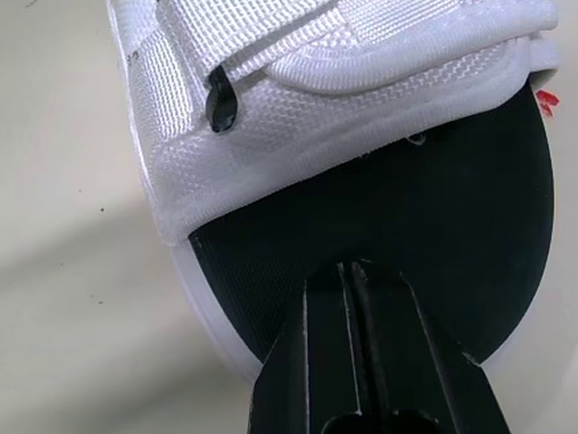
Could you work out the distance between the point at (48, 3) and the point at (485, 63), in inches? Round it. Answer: 5 in.
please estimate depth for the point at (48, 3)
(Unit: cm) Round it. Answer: 15 cm.
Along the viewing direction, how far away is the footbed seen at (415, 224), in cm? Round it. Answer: 11 cm.
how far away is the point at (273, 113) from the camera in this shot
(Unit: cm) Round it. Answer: 9 cm.
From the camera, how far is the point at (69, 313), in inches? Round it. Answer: 4 in.
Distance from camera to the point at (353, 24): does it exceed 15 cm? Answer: No.
